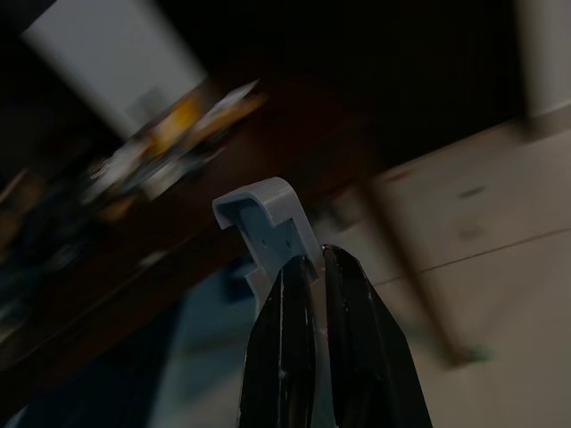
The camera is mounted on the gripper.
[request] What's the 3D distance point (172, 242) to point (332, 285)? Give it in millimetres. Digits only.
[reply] 379
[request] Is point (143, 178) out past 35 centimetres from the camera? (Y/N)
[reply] Y
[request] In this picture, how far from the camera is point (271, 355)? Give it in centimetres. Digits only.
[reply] 7.1
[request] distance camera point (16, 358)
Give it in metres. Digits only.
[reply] 0.460
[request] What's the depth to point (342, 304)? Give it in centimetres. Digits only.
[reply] 7.9
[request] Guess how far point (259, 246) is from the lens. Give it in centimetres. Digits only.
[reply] 13.4
